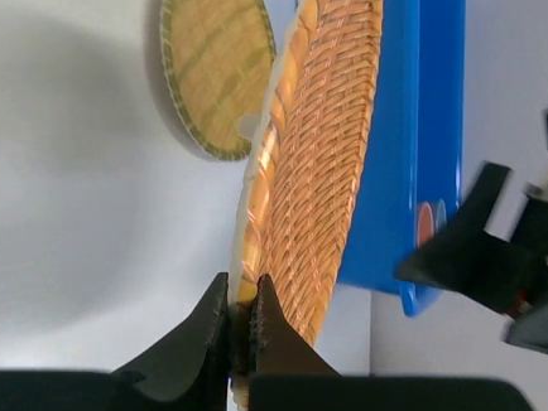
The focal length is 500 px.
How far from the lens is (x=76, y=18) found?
31.3 cm

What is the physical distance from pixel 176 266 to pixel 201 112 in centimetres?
12.9

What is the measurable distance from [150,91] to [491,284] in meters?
0.29

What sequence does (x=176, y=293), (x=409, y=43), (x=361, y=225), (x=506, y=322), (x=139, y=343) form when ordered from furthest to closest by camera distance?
(x=506, y=322)
(x=361, y=225)
(x=409, y=43)
(x=176, y=293)
(x=139, y=343)

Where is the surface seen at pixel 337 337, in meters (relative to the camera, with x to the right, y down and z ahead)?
(0.097, 0.202, 0.754)

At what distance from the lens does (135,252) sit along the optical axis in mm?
364

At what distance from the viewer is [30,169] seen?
0.29 m

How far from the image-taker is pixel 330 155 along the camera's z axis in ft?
0.73

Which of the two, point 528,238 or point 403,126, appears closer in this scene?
point 528,238

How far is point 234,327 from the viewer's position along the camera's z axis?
0.10 m

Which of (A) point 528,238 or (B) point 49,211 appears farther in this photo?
(A) point 528,238

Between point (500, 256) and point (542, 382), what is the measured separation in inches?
23.03

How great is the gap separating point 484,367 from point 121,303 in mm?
711

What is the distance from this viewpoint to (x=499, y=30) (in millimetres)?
805

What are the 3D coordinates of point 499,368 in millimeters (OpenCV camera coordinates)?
(382, 278, 833)

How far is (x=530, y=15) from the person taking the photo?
784mm

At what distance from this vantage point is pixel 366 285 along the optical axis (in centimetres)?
56.1

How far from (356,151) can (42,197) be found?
186 mm

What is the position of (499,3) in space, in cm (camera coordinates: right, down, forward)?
(35.8, -32.1, 80.2)

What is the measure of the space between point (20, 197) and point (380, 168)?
368mm

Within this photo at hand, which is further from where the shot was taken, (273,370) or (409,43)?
(409,43)

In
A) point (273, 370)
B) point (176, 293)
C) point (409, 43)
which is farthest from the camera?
point (409, 43)

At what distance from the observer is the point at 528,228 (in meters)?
0.36
